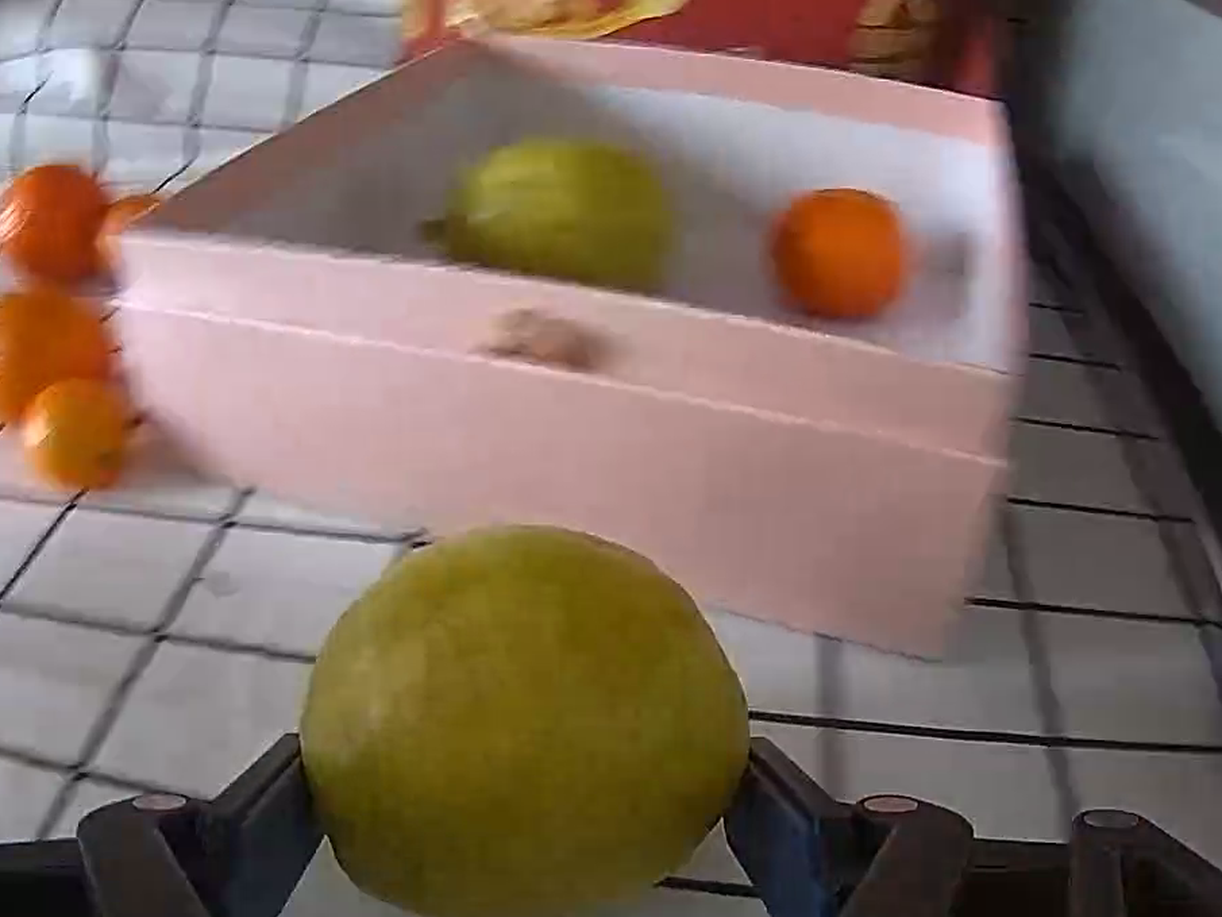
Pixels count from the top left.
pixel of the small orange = (x=839, y=251)
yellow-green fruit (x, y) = (x=525, y=728)
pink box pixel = (x=579, y=431)
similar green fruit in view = Yes
